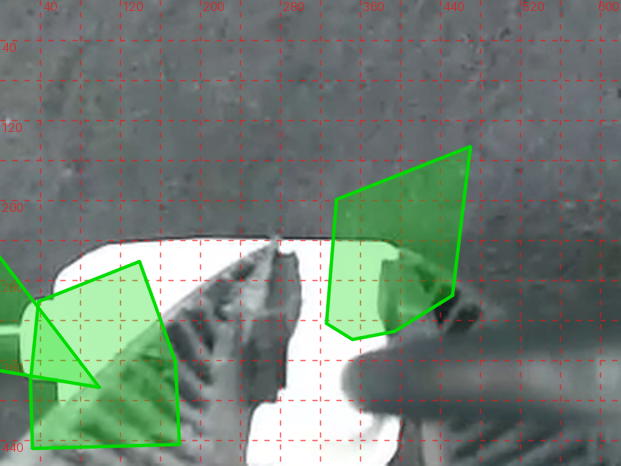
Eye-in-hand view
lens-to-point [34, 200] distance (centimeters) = 17.2
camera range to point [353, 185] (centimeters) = 16.0
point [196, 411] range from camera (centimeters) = 10.5
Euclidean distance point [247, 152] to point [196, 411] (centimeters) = 6.4
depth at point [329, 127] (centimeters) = 15.9
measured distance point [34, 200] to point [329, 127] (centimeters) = 5.1
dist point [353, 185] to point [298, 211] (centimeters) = 1.0
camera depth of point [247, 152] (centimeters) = 16.2
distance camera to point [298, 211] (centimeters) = 16.3
